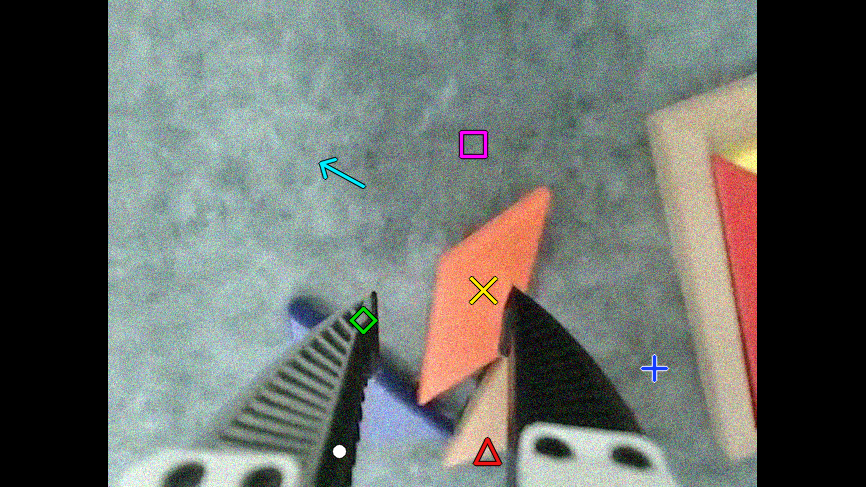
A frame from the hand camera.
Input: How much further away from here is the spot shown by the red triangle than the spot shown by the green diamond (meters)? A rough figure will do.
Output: 0.03 m
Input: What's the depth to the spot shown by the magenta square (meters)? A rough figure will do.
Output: 0.12 m
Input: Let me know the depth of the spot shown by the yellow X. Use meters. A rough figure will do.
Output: 0.13 m
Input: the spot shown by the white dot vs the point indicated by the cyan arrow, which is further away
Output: The point indicated by the cyan arrow
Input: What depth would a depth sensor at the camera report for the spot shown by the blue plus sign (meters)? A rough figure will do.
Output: 0.15 m
